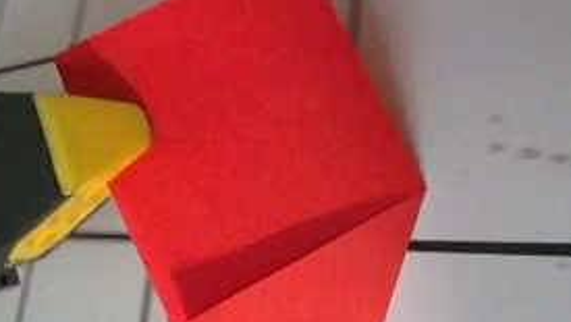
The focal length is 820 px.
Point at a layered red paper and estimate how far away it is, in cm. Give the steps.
Location: (273, 198)
Edge pixels: (167, 313), (423, 184)
Span in the image = √((423 - 167)² + (313 - 184)²) = 287 px
True span ≈ 9.4 cm
Depth = focal length · true span / span in the image = 820 · 9.4 / 287 = 26.9 cm
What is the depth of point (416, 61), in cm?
29.4
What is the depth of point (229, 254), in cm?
26.9
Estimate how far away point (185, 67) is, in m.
0.28
